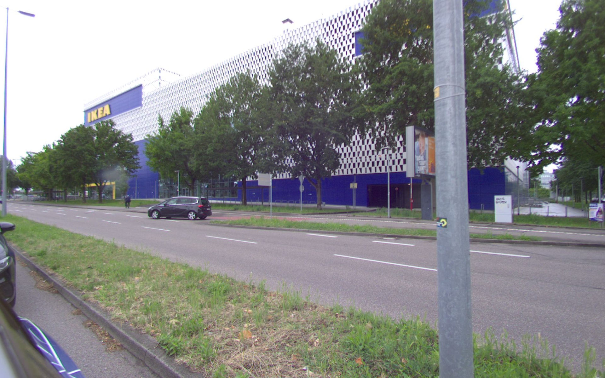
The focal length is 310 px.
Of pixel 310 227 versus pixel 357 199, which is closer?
pixel 310 227

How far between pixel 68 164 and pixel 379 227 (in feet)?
190

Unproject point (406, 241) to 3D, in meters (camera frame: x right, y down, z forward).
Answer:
(3.93, 1.88, 11.35)

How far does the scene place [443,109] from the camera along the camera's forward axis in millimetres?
1984

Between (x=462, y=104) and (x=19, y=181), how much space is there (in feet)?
319

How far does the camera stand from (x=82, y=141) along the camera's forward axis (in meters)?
55.8

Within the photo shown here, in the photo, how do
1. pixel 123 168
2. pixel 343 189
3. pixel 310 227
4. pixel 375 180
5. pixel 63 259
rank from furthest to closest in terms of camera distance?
pixel 123 168, pixel 343 189, pixel 375 180, pixel 310 227, pixel 63 259

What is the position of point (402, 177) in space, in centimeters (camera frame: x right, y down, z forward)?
(1336, -126, 4002)

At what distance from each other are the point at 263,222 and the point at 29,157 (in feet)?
283

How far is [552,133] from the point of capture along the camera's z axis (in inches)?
722

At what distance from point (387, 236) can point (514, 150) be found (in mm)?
18166

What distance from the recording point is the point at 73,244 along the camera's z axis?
8630 mm

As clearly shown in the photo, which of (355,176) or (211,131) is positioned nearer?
(211,131)

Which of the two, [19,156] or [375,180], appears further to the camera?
[19,156]

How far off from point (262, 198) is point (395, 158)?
24449mm

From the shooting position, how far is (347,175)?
147 ft

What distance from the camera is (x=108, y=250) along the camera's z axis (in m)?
7.21

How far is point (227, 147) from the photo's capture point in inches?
1759

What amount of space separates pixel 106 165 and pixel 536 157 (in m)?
63.2

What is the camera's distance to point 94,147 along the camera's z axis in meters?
59.4

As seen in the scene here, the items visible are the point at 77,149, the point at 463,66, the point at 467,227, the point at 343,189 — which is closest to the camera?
the point at 463,66

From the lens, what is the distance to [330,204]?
46.5 meters

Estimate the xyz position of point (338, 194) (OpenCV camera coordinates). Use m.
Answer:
(5.88, 0.92, 45.75)
